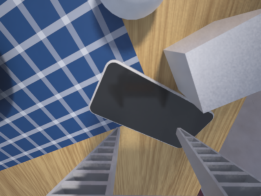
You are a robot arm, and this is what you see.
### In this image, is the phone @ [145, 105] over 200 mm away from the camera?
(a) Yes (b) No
(b) No

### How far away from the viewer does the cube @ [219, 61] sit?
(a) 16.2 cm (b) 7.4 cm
(b) 7.4 cm

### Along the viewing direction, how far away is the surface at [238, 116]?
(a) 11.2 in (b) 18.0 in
(a) 11.2 in

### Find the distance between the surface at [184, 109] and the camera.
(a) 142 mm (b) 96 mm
(a) 142 mm

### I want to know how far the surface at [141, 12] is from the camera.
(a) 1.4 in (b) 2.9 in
(b) 2.9 in

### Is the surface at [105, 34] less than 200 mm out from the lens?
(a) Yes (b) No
(a) Yes

